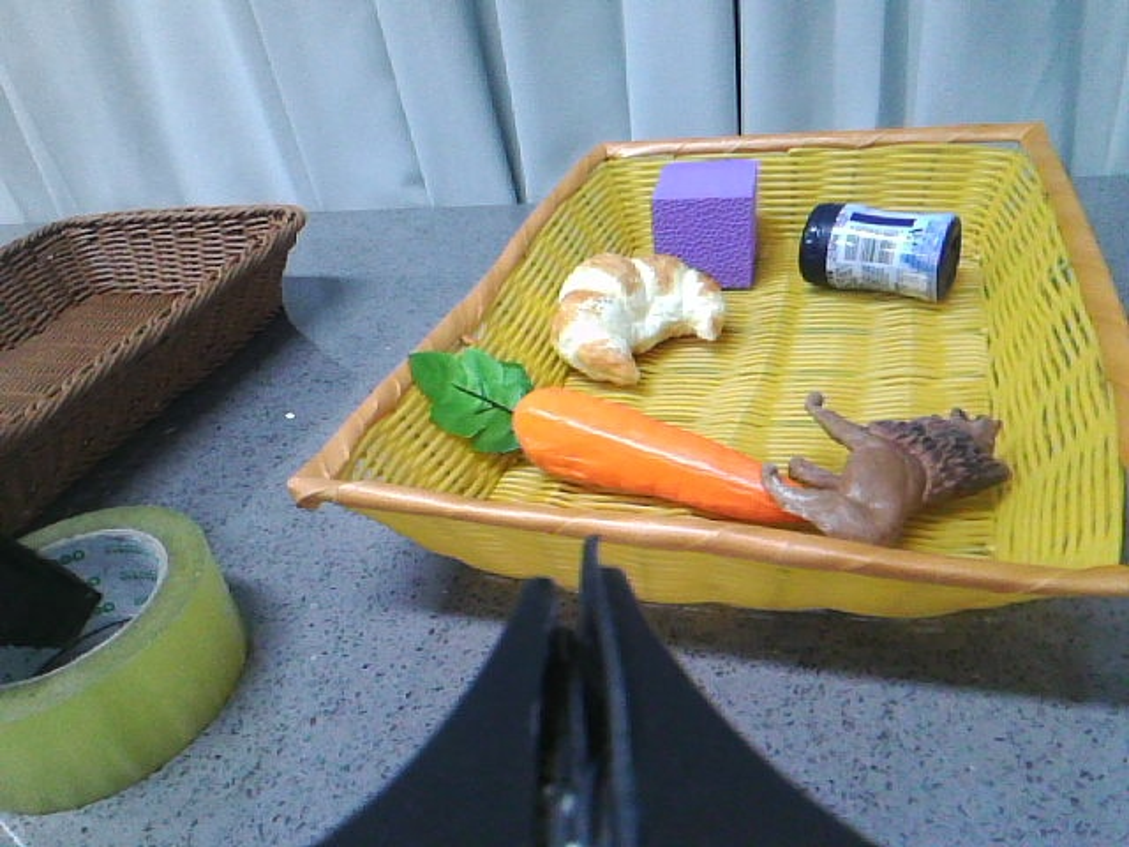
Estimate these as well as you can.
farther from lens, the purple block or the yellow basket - the purple block
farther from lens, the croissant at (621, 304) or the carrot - the croissant
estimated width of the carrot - 3 cm
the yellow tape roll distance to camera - 29 cm
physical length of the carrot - 11 cm
